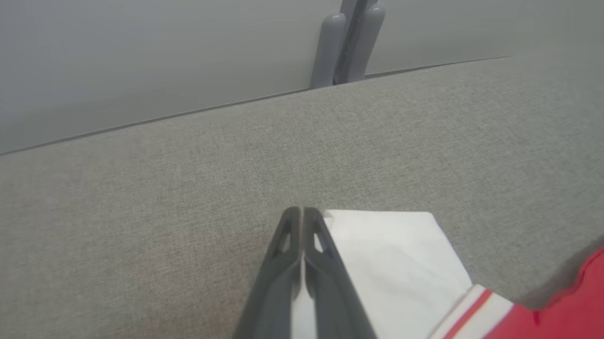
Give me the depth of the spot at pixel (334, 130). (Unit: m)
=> I'd say 0.196m.
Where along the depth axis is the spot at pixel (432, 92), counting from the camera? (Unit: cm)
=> It's about 22.9cm away.
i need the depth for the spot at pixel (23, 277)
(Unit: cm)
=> Roughly 12.8cm.
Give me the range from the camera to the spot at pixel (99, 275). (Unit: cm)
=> Approximately 13.3cm.
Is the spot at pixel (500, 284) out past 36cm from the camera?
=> No.
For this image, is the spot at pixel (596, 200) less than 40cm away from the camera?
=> Yes.
